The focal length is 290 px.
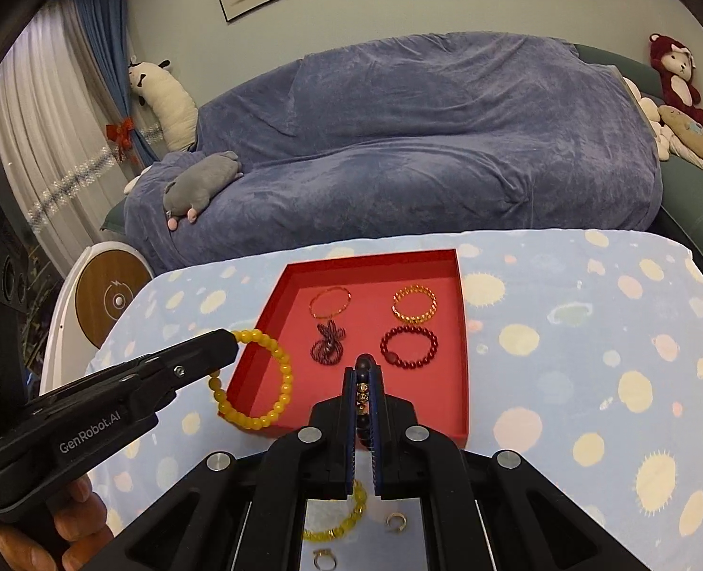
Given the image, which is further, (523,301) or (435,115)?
(435,115)

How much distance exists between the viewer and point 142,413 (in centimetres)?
7.9

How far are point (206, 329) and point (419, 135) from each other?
104.6 centimetres

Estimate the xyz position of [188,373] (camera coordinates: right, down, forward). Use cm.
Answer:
(-7.5, 3.9, 11.5)

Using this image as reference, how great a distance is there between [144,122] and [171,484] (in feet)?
7.055

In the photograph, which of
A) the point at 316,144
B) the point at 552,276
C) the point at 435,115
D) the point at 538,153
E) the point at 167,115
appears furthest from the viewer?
the point at 167,115

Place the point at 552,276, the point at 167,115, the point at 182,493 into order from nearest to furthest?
the point at 182,493 < the point at 552,276 < the point at 167,115

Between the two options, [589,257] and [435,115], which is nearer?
[589,257]

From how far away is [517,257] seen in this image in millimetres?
385

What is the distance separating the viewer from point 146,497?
0.233 metres

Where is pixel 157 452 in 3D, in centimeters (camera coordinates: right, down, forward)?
(-26.8, 22.0, 28.6)

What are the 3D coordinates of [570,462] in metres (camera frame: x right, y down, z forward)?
(0.196, 0.155, 0.171)

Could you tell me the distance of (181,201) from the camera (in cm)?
106.3

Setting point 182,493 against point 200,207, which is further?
point 200,207

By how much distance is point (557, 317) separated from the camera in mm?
290

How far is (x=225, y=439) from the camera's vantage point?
0.940ft

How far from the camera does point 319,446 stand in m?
0.073

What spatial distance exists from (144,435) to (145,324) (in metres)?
0.297

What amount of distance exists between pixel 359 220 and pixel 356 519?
32.39 inches

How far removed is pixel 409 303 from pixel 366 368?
0.260 m

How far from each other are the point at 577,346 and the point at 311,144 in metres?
1.282

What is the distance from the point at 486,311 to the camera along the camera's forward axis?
33.1cm

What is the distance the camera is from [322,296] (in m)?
0.428
